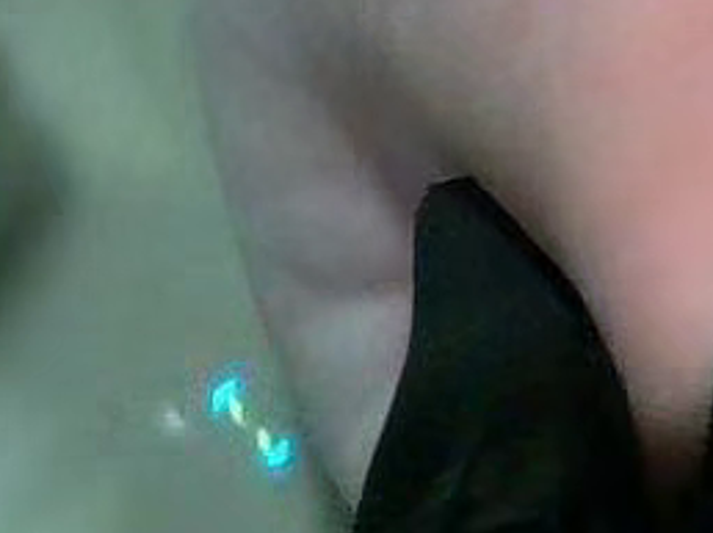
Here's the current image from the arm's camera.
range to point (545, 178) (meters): 0.071
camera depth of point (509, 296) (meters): 0.066
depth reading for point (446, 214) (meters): 0.075
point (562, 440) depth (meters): 0.061
